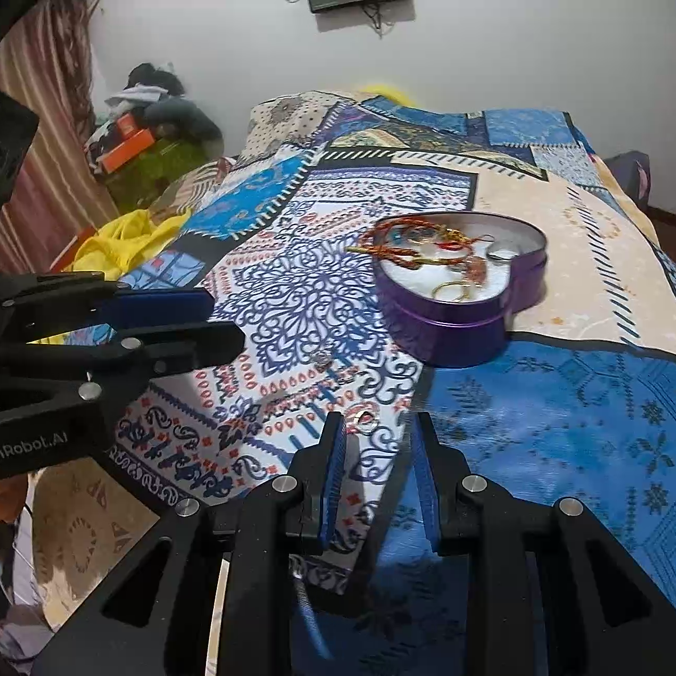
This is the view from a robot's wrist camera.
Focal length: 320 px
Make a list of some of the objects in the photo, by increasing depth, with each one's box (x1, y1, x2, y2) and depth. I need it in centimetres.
1. small ring: [344, 402, 380, 435]; 13.3 cm
2. yellow cloth: [70, 210, 190, 281]; 48.6 cm
3. yellow cloth: [361, 84, 417, 108]; 107.5 cm
4. green box: [104, 139, 207, 214]; 113.2 cm

